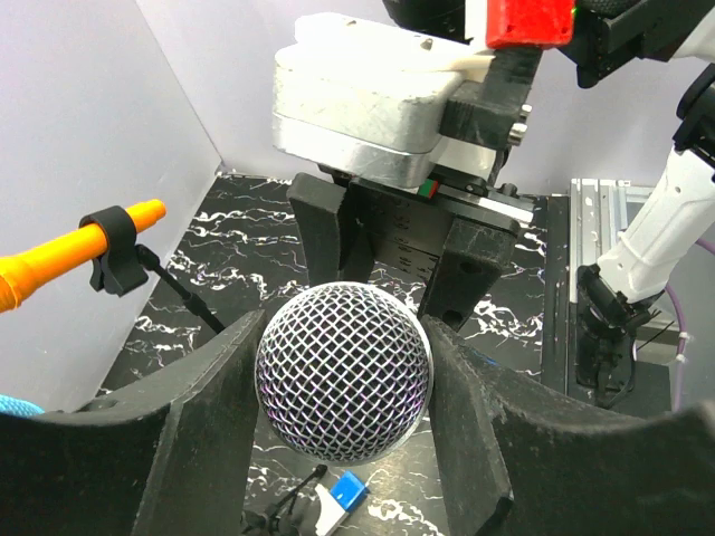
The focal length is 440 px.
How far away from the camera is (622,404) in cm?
58.8

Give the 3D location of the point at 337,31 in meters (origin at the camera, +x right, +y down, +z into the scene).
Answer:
(-0.003, -0.057, 0.104)

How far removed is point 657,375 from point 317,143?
0.678m

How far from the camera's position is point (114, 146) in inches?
28.93

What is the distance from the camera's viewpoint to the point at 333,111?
10.3 cm

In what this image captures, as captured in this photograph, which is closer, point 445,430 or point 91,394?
point 445,430

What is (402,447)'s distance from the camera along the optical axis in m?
0.610

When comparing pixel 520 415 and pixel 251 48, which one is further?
pixel 251 48

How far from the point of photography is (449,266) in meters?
0.153

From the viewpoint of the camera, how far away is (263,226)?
0.889 meters

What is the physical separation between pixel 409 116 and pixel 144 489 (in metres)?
0.085

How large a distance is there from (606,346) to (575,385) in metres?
0.069

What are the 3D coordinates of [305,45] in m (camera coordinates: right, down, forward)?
(-0.010, -0.054, 0.103)

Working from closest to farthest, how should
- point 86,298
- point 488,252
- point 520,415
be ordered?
1. point 520,415
2. point 488,252
3. point 86,298

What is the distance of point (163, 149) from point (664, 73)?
2.737ft

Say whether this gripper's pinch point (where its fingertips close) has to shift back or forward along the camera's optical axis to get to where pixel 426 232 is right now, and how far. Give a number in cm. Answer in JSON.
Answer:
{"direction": "forward", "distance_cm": 2.2}

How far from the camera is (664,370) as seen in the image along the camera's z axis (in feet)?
1.974

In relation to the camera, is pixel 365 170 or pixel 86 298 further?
pixel 86 298

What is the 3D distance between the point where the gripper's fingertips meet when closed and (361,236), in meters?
0.058

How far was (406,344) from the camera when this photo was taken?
116 millimetres

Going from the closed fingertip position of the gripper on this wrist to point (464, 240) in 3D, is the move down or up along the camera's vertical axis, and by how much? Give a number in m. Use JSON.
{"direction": "up", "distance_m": 0.028}

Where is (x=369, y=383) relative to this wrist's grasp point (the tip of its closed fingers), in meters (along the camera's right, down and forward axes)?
(0.007, 0.009, -0.042)

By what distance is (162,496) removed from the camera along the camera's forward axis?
6.6 cm

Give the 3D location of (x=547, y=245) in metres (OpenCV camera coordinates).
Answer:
(0.341, -0.045, 0.747)

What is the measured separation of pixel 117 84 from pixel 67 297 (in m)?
0.360

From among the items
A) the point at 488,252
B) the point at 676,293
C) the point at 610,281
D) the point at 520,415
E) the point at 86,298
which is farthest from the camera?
the point at 86,298

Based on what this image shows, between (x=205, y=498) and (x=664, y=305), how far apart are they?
0.757 metres
